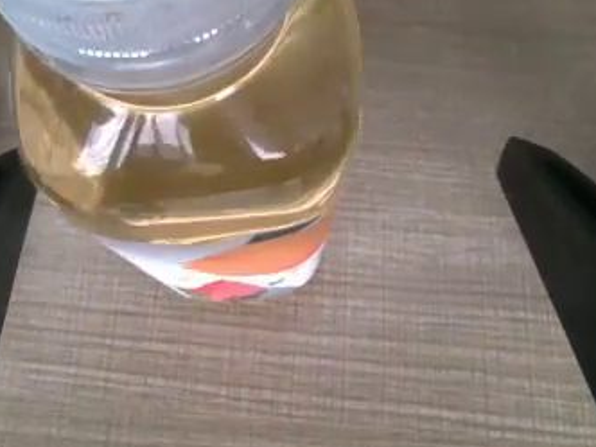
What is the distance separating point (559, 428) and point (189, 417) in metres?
0.131

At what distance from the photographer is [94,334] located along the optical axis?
22.5 centimetres

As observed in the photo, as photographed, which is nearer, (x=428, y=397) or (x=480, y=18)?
(x=428, y=397)

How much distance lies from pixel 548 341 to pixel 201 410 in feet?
0.426

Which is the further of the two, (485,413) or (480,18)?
(480,18)

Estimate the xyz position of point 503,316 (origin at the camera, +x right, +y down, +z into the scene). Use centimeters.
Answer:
(7.5, 3.4, 23.1)

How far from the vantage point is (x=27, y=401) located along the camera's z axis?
0.217m

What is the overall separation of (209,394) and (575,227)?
0.156 meters

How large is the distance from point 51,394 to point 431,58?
213 millimetres

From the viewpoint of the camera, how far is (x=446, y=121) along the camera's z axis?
25.4 cm

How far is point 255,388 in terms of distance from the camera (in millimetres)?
221

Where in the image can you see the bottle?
[184, 140]

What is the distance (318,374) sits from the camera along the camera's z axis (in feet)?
0.732

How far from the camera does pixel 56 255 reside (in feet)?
0.764

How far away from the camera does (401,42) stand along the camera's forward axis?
0.265m

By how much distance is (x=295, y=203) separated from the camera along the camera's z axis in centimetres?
10.3

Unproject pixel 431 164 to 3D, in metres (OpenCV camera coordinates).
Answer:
(0.054, -0.025, 0.248)
